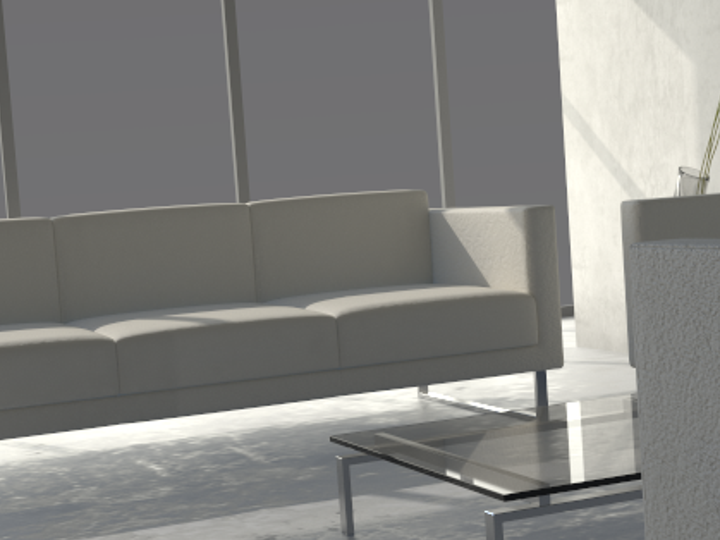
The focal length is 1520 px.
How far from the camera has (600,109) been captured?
5577 mm

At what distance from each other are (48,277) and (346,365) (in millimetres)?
895

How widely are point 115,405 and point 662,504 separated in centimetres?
206

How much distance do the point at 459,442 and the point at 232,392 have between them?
102cm

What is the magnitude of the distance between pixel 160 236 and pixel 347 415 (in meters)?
0.79

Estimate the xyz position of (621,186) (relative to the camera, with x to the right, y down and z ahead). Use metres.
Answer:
(0.94, -0.30, 5.49)

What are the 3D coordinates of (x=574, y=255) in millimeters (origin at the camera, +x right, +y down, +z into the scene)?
(821, -55, 5833)

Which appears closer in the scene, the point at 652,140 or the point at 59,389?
the point at 59,389

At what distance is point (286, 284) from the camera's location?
442 centimetres

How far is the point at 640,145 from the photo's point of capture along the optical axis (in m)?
5.36

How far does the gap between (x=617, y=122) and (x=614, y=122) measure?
2 cm

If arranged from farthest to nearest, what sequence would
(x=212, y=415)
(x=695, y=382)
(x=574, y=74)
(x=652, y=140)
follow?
(x=574, y=74), (x=652, y=140), (x=212, y=415), (x=695, y=382)

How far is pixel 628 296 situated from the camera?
157 inches

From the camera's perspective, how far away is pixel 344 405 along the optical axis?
15.6 feet

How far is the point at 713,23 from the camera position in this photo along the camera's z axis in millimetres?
4918

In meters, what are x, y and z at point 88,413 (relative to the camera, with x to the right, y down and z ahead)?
(-0.64, 0.34, 3.60)

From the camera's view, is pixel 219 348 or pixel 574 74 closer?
pixel 219 348

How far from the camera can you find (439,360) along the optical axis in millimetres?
3959

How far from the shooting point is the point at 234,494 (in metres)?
3.47

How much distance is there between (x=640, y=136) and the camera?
5360mm

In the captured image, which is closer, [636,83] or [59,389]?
[59,389]

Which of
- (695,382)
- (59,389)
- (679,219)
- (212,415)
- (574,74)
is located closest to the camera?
(695,382)

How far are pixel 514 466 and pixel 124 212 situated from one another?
1955mm
